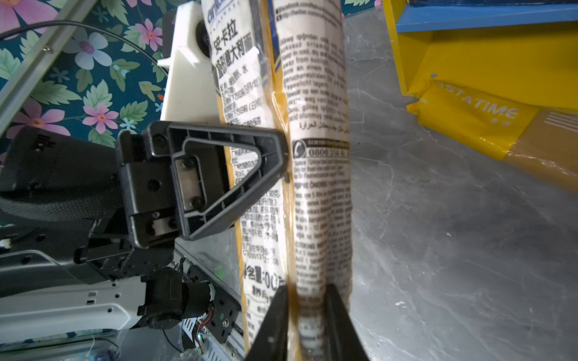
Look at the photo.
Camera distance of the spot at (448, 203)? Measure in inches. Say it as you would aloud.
eleven inches
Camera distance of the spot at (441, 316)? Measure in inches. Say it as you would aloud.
ten inches
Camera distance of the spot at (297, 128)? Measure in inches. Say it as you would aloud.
three inches
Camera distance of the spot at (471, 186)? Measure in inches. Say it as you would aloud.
eleven inches
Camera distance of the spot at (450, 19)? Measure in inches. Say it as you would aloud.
nine inches
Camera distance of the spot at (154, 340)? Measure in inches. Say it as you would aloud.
twenty-two inches
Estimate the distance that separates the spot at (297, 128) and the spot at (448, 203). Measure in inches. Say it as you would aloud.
twelve inches
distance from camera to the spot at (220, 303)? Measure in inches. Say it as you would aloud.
eighteen inches
